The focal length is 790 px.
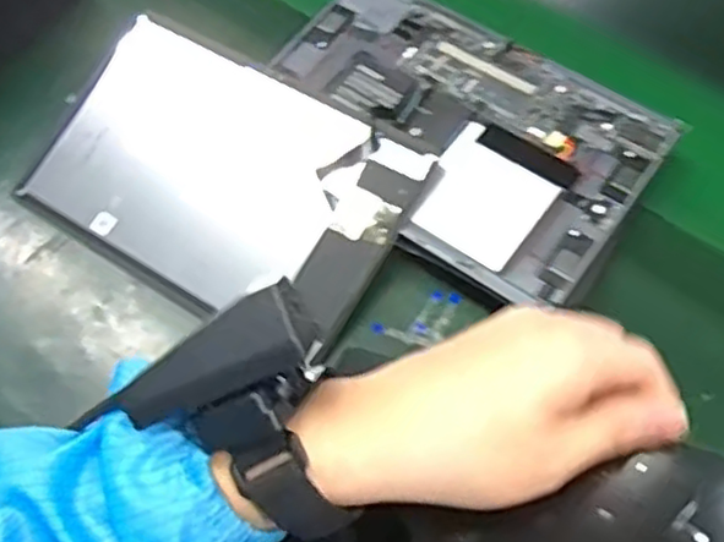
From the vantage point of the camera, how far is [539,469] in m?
0.292

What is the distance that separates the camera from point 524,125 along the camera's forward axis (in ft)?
1.691

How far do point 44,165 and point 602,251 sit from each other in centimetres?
37.7

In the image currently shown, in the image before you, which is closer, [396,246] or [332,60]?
[396,246]

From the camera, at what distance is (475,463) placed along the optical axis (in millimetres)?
286

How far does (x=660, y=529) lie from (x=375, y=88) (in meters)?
0.404

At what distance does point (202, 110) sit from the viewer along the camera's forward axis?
527mm

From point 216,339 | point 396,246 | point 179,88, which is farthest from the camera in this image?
point 179,88

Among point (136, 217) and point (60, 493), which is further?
point (136, 217)

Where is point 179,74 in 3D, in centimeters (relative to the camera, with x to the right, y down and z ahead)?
(-12.4, -13.4, 53.6)

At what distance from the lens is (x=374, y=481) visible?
0.934 feet

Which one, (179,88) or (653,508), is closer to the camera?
(179,88)

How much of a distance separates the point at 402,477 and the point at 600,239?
24.4cm

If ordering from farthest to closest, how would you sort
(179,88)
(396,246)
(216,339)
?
1. (179,88)
2. (396,246)
3. (216,339)

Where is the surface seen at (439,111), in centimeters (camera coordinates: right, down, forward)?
(5.1, -10.5, 52.2)

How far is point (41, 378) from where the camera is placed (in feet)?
1.587

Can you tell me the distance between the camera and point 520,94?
52.6 centimetres

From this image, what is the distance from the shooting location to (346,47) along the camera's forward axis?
0.558m

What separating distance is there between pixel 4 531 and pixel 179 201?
27.2cm

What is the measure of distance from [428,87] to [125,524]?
351 millimetres

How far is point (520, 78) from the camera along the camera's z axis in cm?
53.1

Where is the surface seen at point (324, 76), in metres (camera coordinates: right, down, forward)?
(-0.026, -0.134, 0.545)

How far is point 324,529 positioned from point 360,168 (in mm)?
259
